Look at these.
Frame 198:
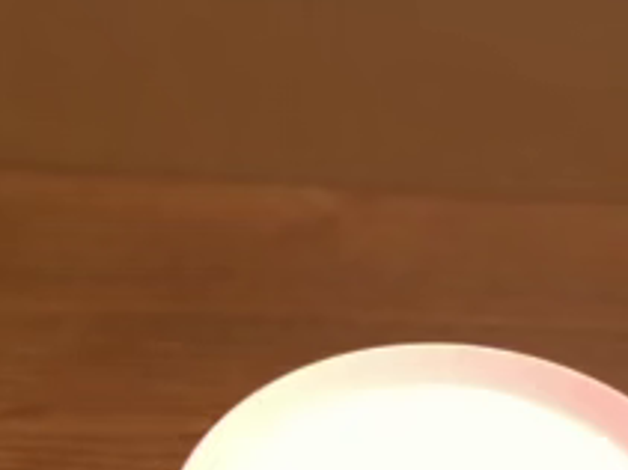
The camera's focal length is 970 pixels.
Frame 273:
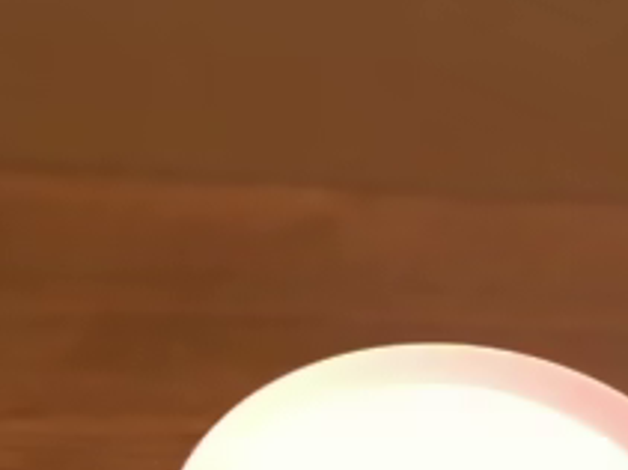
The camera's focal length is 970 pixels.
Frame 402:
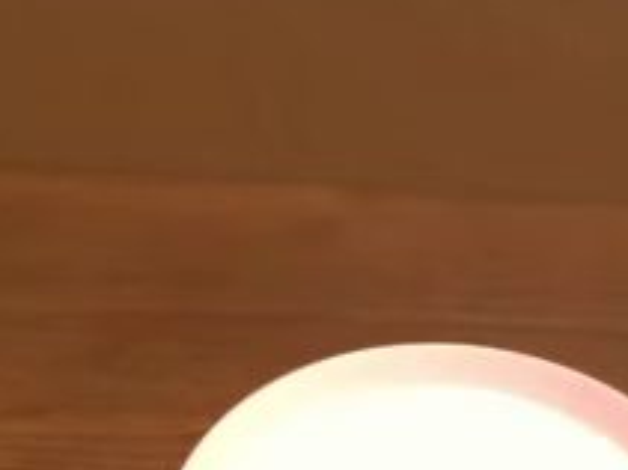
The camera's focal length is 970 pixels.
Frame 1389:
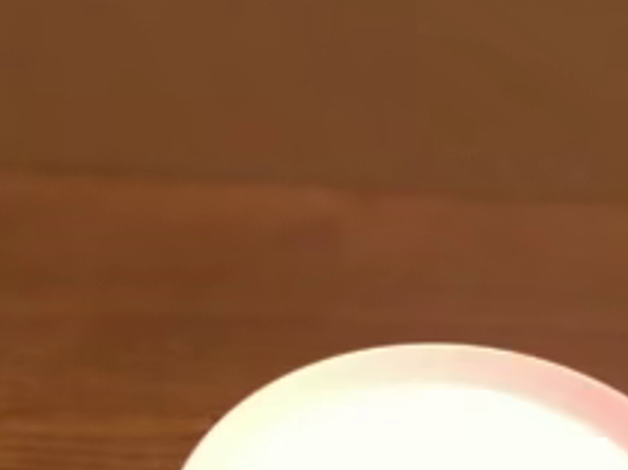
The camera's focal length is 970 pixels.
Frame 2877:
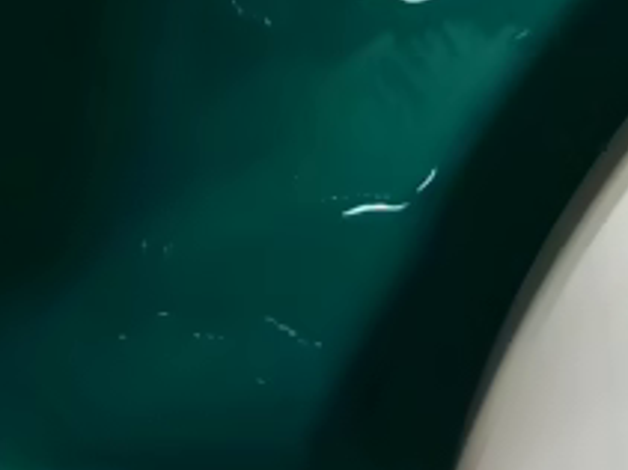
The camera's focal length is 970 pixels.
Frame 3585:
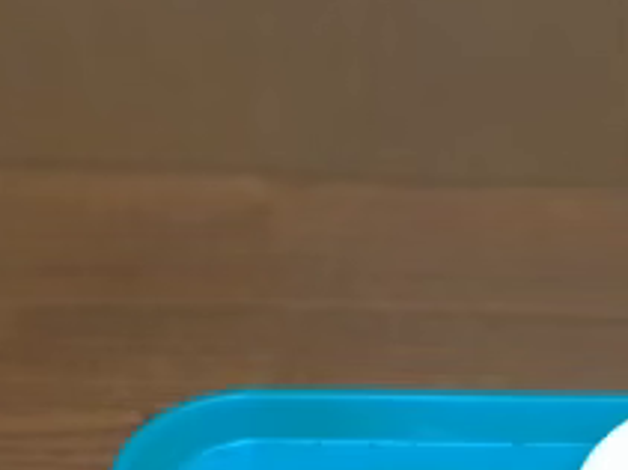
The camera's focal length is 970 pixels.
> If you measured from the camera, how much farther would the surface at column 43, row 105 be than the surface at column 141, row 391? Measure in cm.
The difference in camera distance, the surface at column 43, row 105 minus the surface at column 141, row 391, is 20.2 cm.
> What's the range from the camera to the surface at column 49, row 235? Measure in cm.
The surface at column 49, row 235 lies at roughly 54.4 cm from the camera.
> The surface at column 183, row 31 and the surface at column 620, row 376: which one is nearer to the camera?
Comparing the surface at column 183, row 31 with the surface at column 620, row 376, the nearer to the camera is the surface at column 620, row 376.
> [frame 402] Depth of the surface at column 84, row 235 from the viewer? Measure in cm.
The estimated depth of the surface at column 84, row 235 from the camera is 55.8 cm.
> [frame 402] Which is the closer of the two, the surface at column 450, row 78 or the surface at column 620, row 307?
Measured from the camera, the closer of the surface at column 450, row 78 and the surface at column 620, row 307 is the surface at column 620, row 307.
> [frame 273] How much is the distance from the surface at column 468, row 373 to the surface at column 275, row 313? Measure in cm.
A straight line from the surface at column 468, row 373 to the surface at column 275, row 313 would be 13.4 cm long.
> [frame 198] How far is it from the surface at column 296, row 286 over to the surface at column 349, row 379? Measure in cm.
The vector from the surface at column 296, row 286 to the surface at column 349, row 379 has a length of 14.2 cm.
